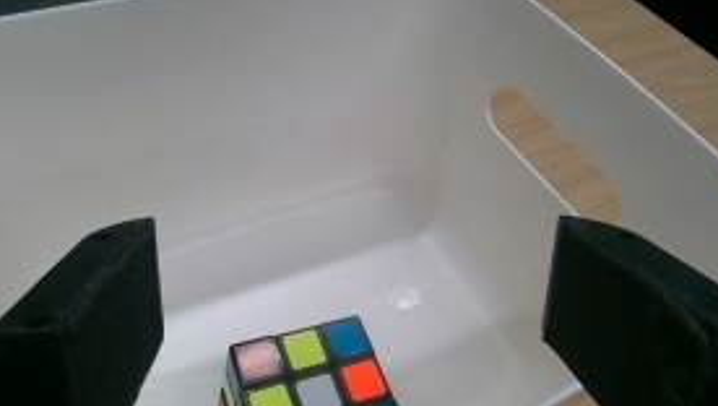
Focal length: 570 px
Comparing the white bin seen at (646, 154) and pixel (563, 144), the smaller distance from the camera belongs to the white bin seen at (646, 154).
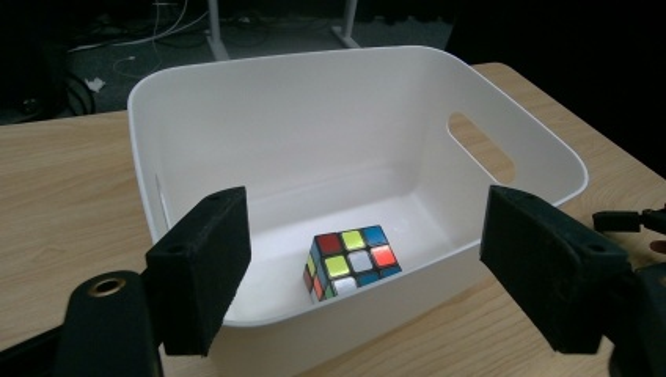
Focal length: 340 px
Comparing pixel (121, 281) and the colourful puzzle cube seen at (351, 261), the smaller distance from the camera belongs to pixel (121, 281).
